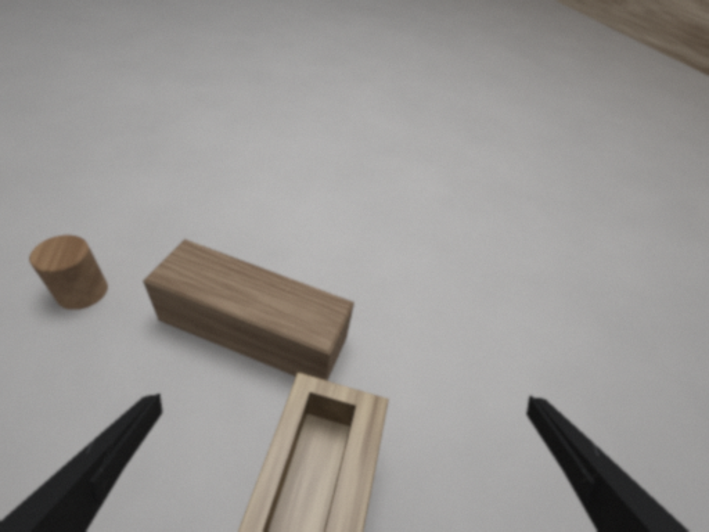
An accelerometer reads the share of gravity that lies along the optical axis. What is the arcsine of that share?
47 degrees

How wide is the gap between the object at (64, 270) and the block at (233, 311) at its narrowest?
1.4 inches

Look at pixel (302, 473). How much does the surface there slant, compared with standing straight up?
90 degrees

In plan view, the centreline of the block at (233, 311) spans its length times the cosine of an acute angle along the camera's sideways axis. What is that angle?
20 degrees

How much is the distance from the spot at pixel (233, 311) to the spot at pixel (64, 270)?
3.3 inches

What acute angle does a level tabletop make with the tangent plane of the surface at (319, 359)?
90 degrees

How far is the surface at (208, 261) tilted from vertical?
90 degrees

